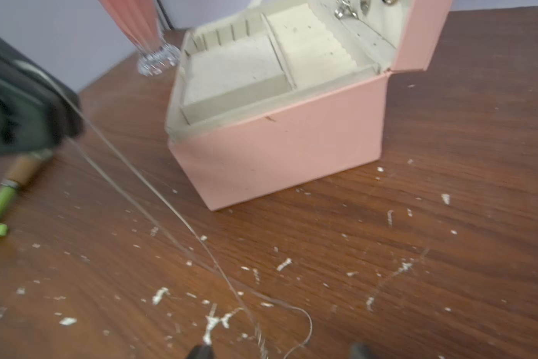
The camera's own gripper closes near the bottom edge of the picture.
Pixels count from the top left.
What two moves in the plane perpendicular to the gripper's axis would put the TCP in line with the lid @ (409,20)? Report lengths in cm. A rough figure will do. You'd move 9 centimetres to the right and 11 centimetres up.
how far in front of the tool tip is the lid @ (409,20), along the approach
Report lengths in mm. Roughly 143 millimetres ahead of the tips.
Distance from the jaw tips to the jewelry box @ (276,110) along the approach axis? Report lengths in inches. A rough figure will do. Approx. 6 inches.
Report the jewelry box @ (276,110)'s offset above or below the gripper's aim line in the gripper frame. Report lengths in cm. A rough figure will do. Go 6 centimetres up.
